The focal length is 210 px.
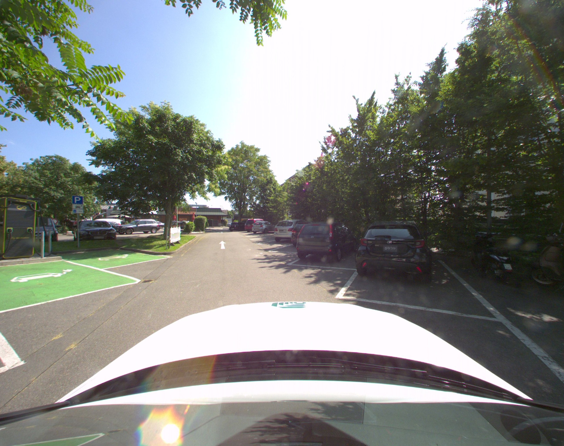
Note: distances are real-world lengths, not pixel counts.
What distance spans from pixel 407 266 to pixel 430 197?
185 inches

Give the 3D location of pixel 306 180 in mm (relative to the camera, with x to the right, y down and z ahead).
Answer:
(1854, -3638, 18920)

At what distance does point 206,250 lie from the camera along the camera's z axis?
11413 mm

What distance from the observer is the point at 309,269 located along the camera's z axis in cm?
679

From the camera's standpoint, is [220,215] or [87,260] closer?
[87,260]

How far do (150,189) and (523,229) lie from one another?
54.4 ft

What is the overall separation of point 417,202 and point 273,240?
10.4m

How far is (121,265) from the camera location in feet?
25.5

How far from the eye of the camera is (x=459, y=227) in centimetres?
731

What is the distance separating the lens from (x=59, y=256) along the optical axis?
8692 millimetres

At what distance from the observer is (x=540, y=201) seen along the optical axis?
5.69 meters

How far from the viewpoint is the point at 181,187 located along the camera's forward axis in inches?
570

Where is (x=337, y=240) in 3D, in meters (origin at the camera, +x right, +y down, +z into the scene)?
(1.94, 0.70, 7.90)

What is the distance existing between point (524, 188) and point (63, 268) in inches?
550

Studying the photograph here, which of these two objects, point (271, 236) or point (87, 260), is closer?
point (87, 260)

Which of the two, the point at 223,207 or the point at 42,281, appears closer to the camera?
the point at 42,281

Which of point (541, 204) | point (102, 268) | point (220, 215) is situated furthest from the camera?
point (220, 215)

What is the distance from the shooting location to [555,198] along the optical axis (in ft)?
15.8

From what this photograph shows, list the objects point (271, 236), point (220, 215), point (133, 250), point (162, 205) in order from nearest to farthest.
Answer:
point (133, 250)
point (162, 205)
point (271, 236)
point (220, 215)

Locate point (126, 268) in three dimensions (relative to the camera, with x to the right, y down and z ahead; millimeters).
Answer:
(-5594, 1629, 7410)

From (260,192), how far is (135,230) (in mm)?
19193

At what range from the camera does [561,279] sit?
4037 millimetres

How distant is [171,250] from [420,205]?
11517 millimetres
